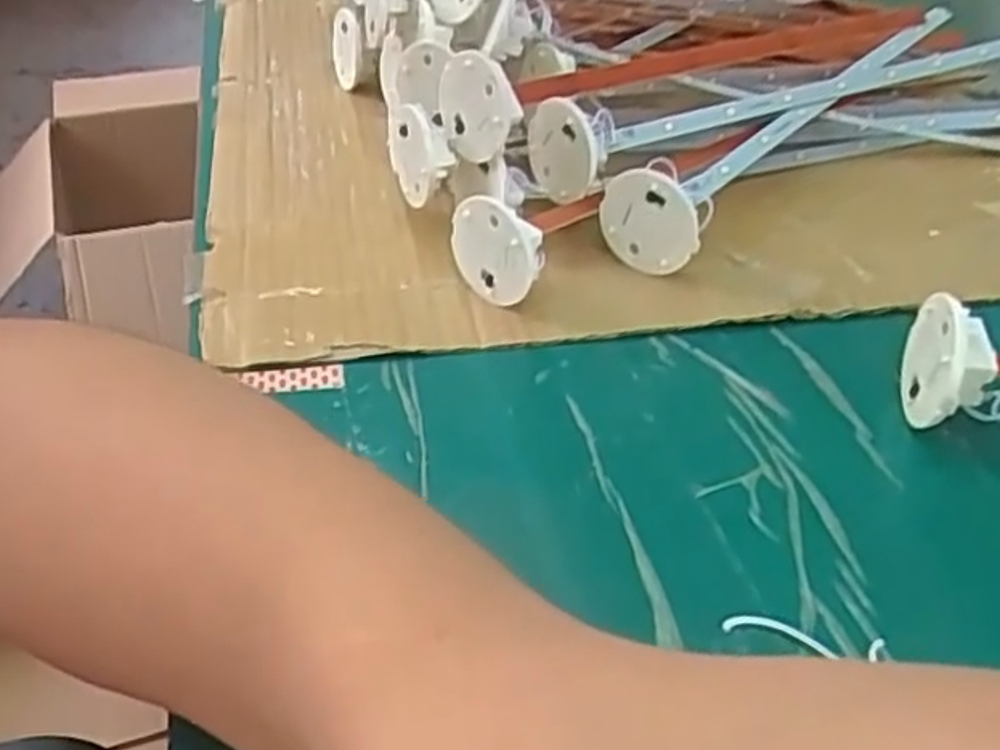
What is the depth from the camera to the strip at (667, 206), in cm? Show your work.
Opposite edges: (600, 203), (947, 20)
Real span across the view ≈ 17.1 cm
Span in the image = sqrt((947 - 600)^2 + (203 - 20)^2) = 392 px
Focal length ≈ 1010 px
Distance from the camera = focal length * real span / span in the image = 1010 * 17.1 / 392 = 44.1 cm
